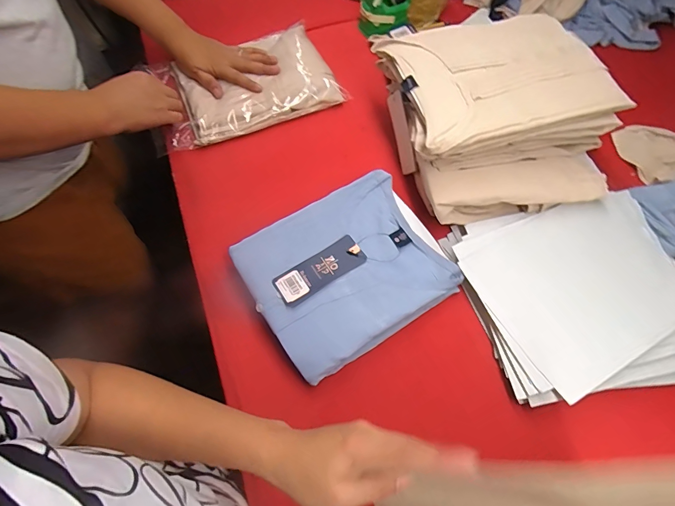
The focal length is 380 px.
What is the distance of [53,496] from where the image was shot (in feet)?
0.64

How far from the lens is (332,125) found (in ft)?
2.15

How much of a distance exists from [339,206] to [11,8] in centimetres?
46.4

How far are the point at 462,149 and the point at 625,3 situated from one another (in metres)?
0.59

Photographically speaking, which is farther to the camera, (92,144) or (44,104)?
(92,144)

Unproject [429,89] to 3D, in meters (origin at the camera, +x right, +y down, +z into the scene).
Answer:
(0.123, -0.219, 0.505)

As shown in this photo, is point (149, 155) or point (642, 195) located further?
point (149, 155)

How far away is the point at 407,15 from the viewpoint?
0.75 m

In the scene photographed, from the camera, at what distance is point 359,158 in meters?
0.63

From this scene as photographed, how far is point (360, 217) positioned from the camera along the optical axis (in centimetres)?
53.6

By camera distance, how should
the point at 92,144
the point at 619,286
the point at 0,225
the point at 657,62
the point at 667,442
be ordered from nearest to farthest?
the point at 667,442
the point at 619,286
the point at 0,225
the point at 92,144
the point at 657,62

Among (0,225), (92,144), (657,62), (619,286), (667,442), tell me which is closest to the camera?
(667,442)

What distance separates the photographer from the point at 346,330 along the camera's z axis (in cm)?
45.8

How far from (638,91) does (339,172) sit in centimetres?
58.7

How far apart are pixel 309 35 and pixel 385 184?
1.305 feet

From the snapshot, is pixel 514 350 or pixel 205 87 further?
pixel 205 87

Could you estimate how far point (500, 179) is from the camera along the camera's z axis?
0.53m

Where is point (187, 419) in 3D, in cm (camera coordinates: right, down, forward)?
(-13.0, 14.4, 32.5)

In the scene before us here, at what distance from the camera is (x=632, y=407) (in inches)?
17.33

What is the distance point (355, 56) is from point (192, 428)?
68.4 centimetres

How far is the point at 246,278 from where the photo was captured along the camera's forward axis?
48.9 centimetres

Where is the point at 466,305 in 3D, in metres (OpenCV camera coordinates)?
(0.172, 0.070, 0.501)

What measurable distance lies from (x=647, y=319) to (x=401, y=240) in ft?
1.04
